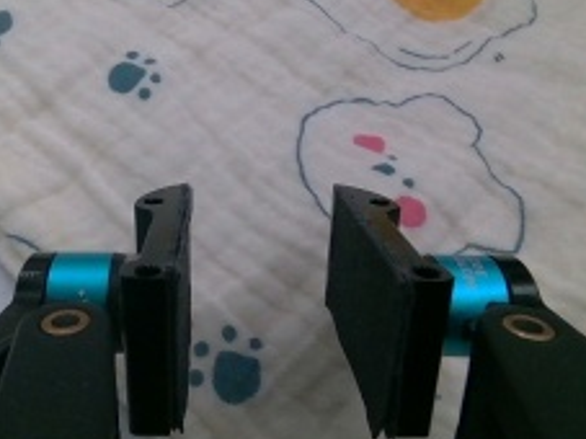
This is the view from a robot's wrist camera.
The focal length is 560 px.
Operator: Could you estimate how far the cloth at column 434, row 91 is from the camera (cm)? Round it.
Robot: 16 cm
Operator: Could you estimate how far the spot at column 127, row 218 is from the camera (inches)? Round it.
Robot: 5 in
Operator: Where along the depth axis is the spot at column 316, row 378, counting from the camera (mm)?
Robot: 116 mm
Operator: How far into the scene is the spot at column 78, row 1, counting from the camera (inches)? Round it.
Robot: 6 in
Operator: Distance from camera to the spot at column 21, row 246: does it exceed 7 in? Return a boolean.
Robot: False
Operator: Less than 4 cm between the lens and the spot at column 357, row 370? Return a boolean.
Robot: False
